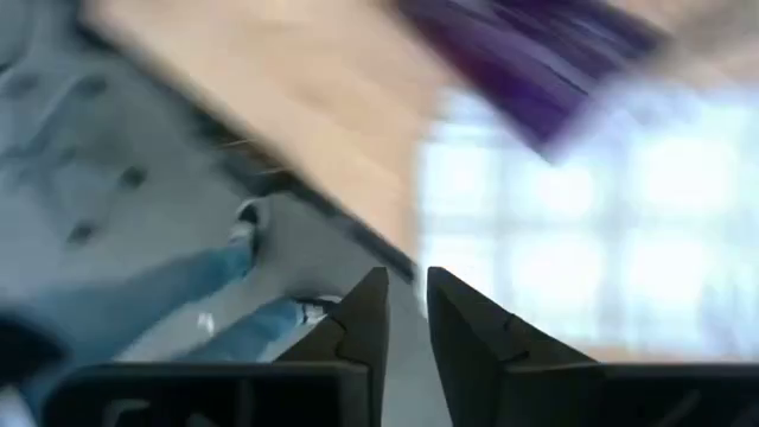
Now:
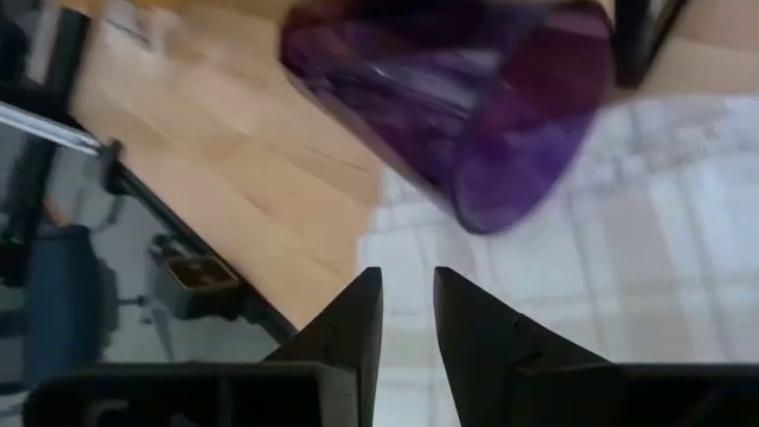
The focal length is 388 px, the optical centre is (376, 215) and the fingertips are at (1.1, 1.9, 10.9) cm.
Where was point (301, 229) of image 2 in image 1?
[353, 125]
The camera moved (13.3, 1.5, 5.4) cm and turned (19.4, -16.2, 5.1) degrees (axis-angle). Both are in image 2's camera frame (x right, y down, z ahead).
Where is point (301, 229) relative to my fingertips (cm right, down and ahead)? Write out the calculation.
In image 1: (353, 125)
Lens distortion: small
Corrected for the turn = (353, 125) rotated by (-19.4, 16.2, -5.1) degrees = (462, 256)
Shift in x = 462 - 301 = 161 px
Pixels from centre = 462 - 376 = 86 px
Depth = (focal length * move right - pixels from centre * move ahead) / shift = (388 * 13.3 - 86 * 5.4) / 161 = (5160.4 - 464.4) / 161 = 4696 / 161 = 29.2 cm
Right of the camera = (x - centre x) * depth / focal length = (301 - 376) * 29.2 / 388 = -5.6 cm
Down from the camera = (y - centre y) * depth / focal length = (229 - 215) * 29.2 / 388 = 1.1 cm
From the fingertips = (right, down, depth) - fingertips = (-5.6, 1.1, 29.2) - (1.1, 1.9, 10.9) = (-6.7, -0.8, 18.3) cm
Would the fingertips close on that exact spot? no
